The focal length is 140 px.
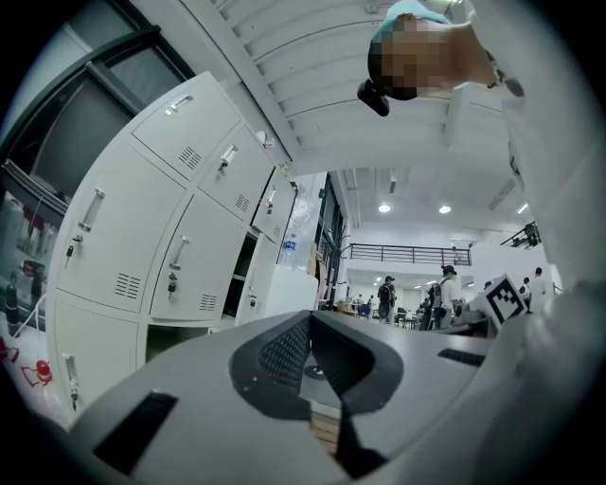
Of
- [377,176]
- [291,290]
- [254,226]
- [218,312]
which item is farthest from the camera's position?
[377,176]

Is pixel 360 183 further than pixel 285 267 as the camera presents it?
Yes

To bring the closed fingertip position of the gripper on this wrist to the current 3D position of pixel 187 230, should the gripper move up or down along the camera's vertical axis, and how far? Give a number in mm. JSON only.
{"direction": "up", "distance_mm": 93}

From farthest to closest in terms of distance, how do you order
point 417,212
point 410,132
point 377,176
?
1. point 417,212
2. point 377,176
3. point 410,132

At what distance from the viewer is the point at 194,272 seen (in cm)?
41.8

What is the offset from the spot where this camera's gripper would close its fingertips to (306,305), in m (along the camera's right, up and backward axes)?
(0.003, -0.421, -0.914)

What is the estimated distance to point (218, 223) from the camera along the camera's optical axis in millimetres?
506

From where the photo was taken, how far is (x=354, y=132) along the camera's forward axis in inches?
54.55

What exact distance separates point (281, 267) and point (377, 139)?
5.865 feet

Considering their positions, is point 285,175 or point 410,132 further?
point 410,132

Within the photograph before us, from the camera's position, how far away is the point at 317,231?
370.8 cm

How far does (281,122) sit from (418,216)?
675.6 centimetres

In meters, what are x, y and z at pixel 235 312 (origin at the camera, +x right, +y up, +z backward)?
(-0.347, -0.348, -0.634)

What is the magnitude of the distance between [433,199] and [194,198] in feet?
22.327

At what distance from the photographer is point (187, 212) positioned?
1.293 feet

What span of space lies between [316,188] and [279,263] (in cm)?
214.9

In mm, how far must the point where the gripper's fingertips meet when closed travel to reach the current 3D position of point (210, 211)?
537

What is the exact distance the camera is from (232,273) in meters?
0.575

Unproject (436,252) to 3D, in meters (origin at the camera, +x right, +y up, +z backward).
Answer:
(5.641, -0.426, -4.843)

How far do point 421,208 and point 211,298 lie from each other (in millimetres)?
7103

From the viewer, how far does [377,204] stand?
5594 mm

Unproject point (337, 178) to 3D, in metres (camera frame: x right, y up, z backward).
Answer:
(1.097, 2.154, -4.521)

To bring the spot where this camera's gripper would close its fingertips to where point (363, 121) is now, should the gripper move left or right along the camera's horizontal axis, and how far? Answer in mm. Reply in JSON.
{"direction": "right", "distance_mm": 632}

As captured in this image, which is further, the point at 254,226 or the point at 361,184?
the point at 361,184

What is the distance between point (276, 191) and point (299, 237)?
1.294 feet

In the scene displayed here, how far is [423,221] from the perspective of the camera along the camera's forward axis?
555.8cm

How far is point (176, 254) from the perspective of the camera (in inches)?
14.29
